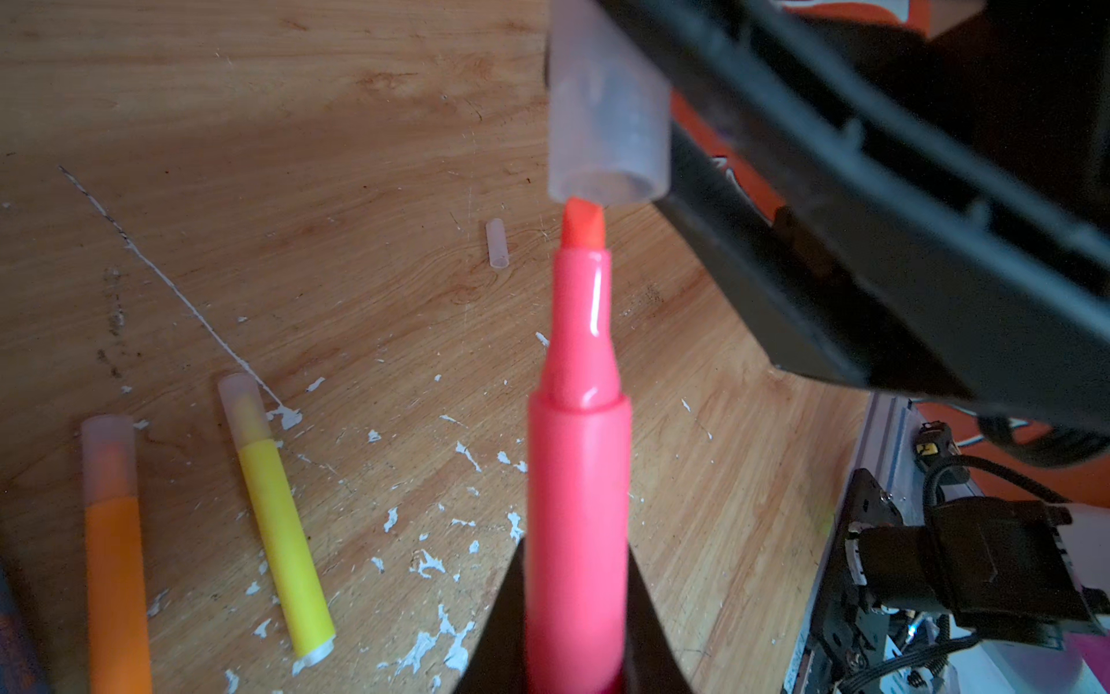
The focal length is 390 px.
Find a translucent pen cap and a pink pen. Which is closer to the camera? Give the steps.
Translucent pen cap: at (244, 410), depth ≈ 19.6 cm
Pink pen: at (580, 408), depth ≈ 5.0 cm
Compare the depths: 5.0 < 19.6
Answer: pink pen
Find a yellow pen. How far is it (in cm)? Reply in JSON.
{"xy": [310, 625], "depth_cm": 17.7}
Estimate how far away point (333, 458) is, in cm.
21.6
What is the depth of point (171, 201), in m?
0.228
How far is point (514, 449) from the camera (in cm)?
26.6
